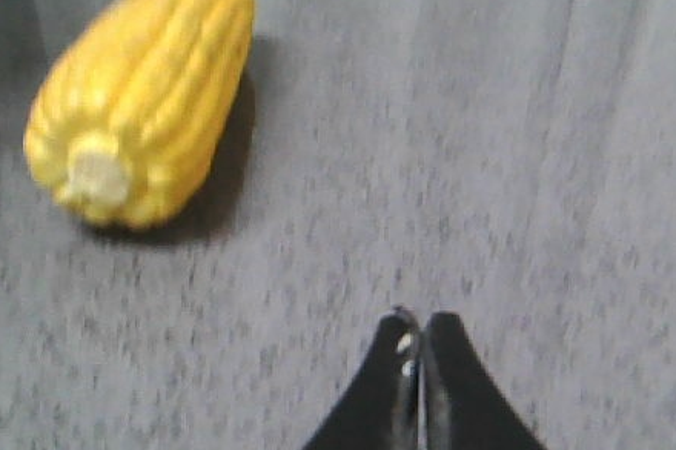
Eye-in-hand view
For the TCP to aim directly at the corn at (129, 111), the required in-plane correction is 7.8 centimeters left and 1.3 centimeters up.
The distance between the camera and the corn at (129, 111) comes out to 20.4 centimeters.
